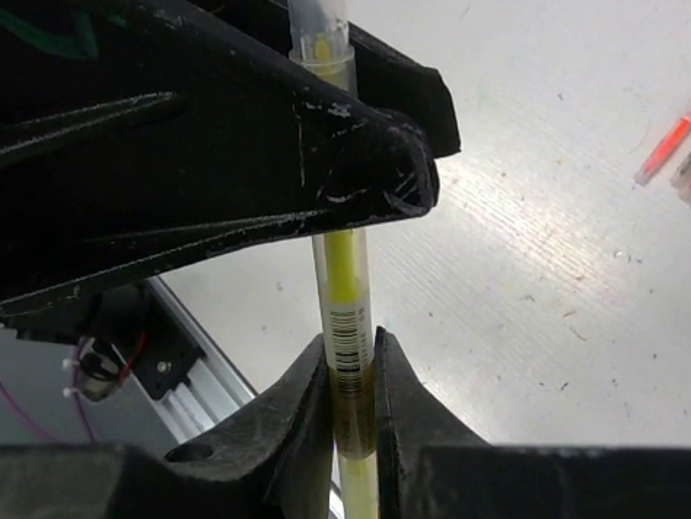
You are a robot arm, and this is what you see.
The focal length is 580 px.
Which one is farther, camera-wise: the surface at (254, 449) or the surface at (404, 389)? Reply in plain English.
Depth comparison of the surface at (254, 449) and the surface at (404, 389): the farther is the surface at (404, 389).
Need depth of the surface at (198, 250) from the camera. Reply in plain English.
Along the camera's viewing axis, the surface at (198, 250) is 9.3 cm out.
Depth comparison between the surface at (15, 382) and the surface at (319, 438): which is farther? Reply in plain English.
As for the surface at (15, 382) and the surface at (319, 438), the farther away is the surface at (15, 382).
